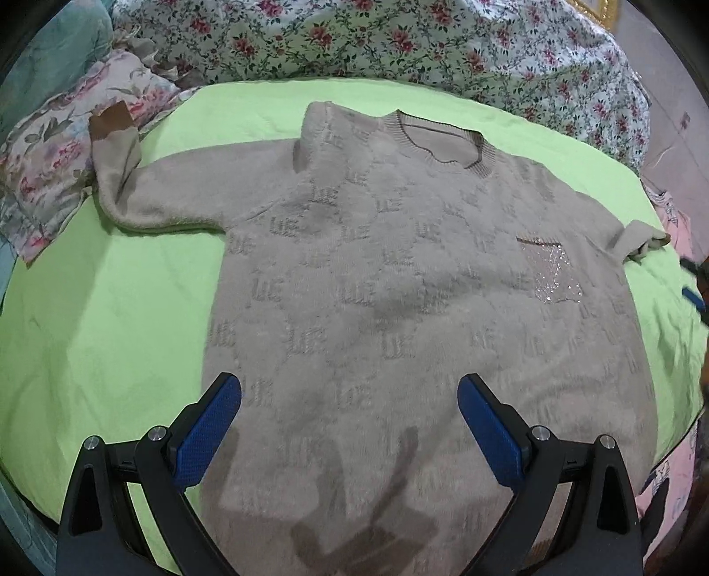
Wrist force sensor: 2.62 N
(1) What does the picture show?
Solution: A greyish-beige sweater lies on a light green sheet, with floral fabric around it and two black gripper fingers with blue pads in front.
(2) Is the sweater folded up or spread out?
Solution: Spread out
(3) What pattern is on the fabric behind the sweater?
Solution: Red flowers with green leaves
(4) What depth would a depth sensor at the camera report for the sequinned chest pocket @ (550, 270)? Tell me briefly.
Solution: The sequinned chest pocket @ (550, 270) has a depth from the camera of 24.1 cm.
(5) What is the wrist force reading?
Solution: 2.62 N
